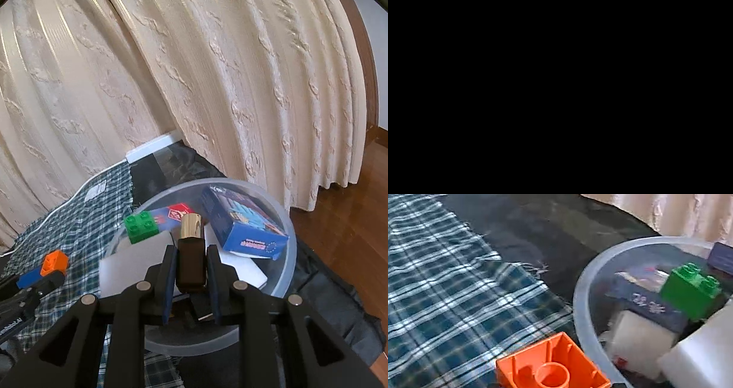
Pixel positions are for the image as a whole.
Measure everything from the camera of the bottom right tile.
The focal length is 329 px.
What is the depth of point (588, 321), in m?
0.210
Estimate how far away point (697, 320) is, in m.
0.190
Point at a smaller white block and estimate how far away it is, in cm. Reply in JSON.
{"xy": [637, 339], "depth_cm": 19.9}
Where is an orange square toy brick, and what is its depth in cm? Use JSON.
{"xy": [554, 387], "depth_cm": 12.1}
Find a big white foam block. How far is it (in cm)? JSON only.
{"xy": [731, 373], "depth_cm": 14.8}
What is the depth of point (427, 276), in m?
0.291
